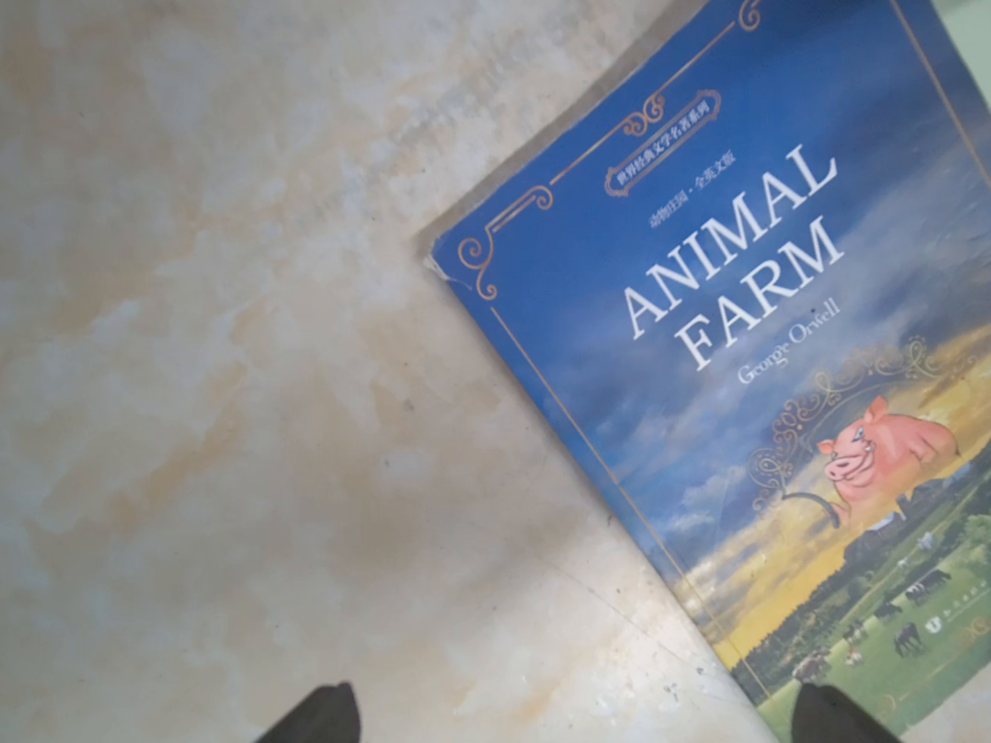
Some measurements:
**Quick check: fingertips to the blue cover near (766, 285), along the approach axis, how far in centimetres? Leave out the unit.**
8.4

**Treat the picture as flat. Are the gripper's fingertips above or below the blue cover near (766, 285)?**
below

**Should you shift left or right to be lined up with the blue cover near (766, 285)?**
right

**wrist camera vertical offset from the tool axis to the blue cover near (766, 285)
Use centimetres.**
5.4 up

